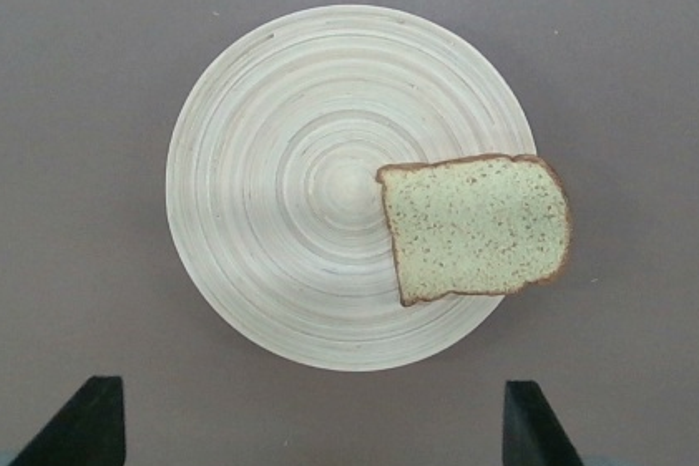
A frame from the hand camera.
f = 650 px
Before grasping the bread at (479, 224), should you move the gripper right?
Yes.
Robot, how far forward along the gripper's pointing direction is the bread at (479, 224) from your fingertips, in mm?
Roughly 338 mm.
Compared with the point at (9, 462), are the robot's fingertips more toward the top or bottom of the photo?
The robot's fingertips are closer to the top edge than the point at (9, 462).
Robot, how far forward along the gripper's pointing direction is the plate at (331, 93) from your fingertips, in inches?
Still 15 in.
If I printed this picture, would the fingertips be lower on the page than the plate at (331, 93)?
Yes.
